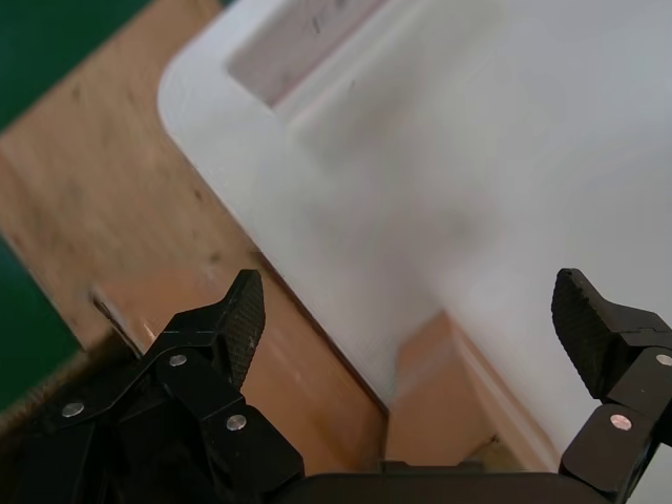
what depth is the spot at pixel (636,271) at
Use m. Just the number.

0.375

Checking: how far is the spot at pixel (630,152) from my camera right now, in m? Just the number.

0.359

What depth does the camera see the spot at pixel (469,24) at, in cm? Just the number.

35.3

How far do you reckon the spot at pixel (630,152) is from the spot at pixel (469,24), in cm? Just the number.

16.9

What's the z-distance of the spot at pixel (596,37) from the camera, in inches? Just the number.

13.7

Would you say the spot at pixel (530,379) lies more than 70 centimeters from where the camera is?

nope

